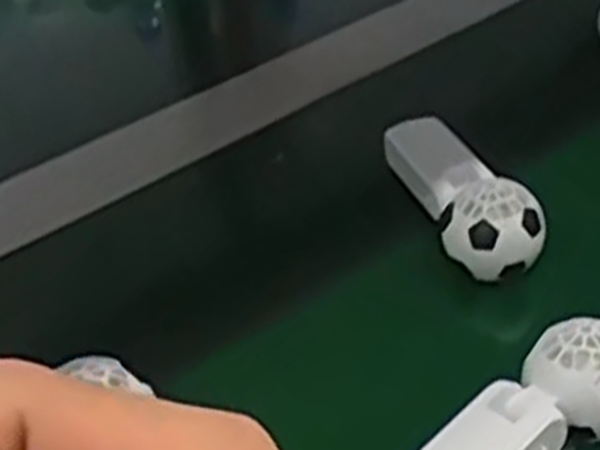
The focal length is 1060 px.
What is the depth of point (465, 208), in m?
0.679
